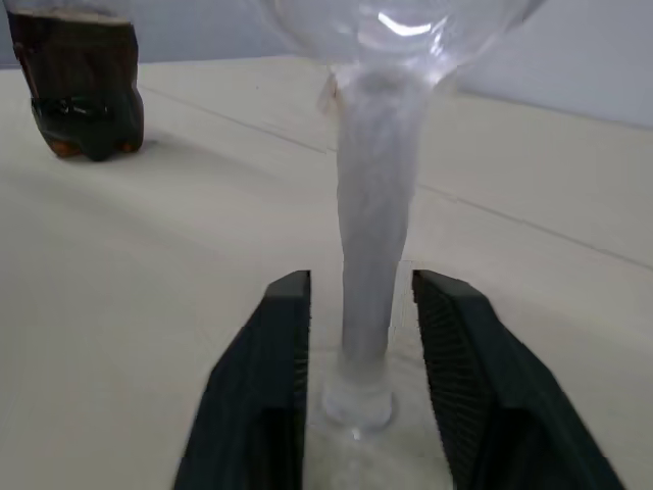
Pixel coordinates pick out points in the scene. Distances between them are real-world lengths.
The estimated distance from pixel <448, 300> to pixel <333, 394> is 1.9 inches.
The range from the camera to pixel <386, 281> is 3.1 inches.
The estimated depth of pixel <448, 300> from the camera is 3.1 inches.
